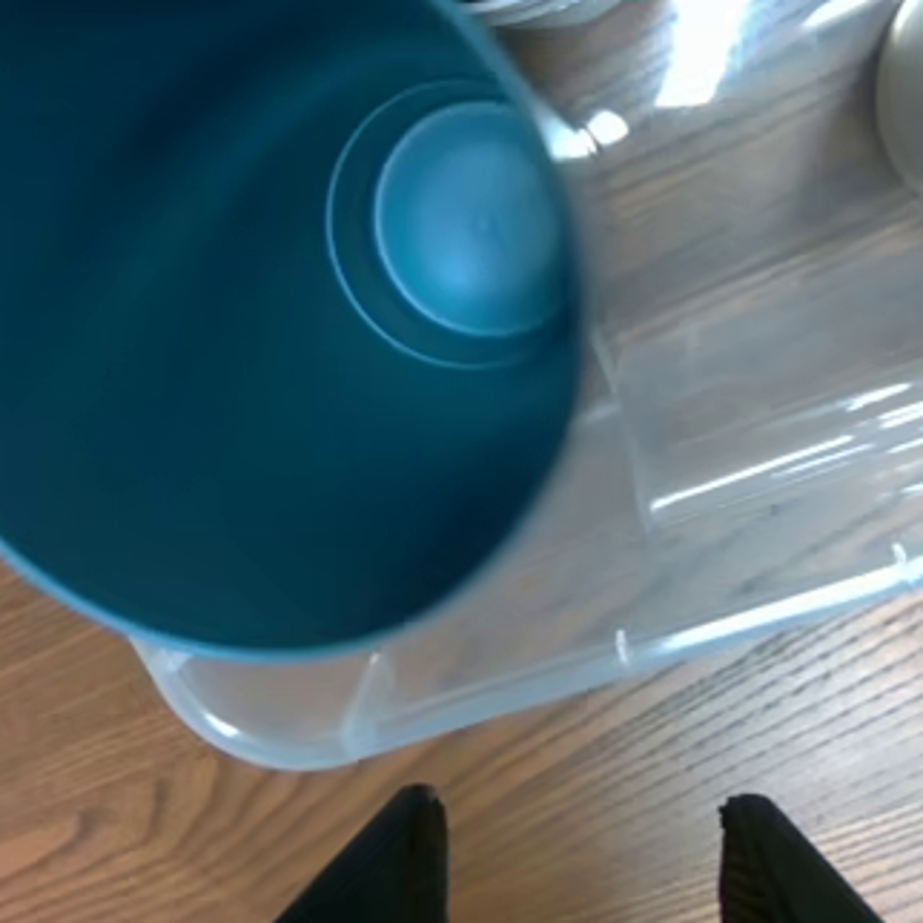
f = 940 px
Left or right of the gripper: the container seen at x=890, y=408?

Right for the container seen at x=890, y=408.

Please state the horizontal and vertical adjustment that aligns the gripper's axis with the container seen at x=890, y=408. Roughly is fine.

It's 0.09 meters to the right and 0.03 meters down in the gripper's frame.

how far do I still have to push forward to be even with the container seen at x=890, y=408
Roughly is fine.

Roughly 0.20 meters ahead of the tips.

